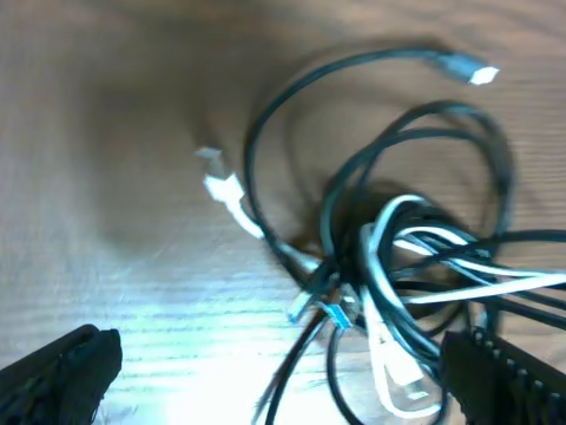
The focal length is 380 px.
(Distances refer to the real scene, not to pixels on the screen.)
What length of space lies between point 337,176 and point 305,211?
0.025 m

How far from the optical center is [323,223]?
166 mm

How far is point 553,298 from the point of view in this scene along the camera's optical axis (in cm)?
24.3

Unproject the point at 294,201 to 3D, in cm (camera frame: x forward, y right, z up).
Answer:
(19.9, 0.6, 0.6)

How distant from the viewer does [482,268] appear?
8.17 inches

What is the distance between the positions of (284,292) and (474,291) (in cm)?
9.1

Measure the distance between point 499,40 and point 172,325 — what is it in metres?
0.242

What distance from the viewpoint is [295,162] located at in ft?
0.650

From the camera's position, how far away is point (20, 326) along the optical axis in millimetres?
173

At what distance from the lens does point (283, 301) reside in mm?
201

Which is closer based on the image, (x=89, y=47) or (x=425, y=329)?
(x=89, y=47)

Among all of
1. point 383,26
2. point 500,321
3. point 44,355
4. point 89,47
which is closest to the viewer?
point 44,355

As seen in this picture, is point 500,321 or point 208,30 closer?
point 208,30

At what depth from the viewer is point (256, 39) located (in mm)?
189

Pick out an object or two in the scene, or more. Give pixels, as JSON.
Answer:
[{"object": "cables", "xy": [410, 255]}]

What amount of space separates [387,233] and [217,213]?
0.083m

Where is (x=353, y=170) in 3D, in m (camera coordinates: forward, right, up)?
(0.198, 0.036, 0.022)

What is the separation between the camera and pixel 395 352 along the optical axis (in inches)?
6.08
